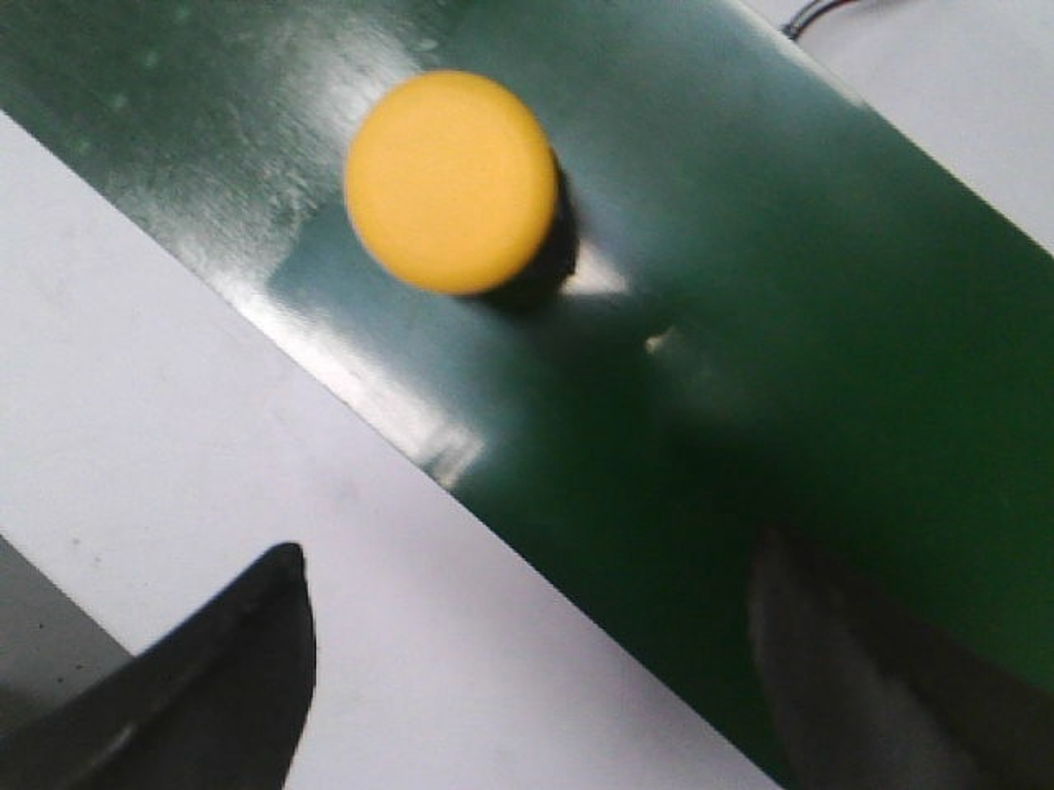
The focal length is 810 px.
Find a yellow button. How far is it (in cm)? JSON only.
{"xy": [452, 168], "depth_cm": 11.9}
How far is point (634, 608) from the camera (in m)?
0.220
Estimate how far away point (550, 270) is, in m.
0.216
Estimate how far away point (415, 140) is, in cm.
11.9
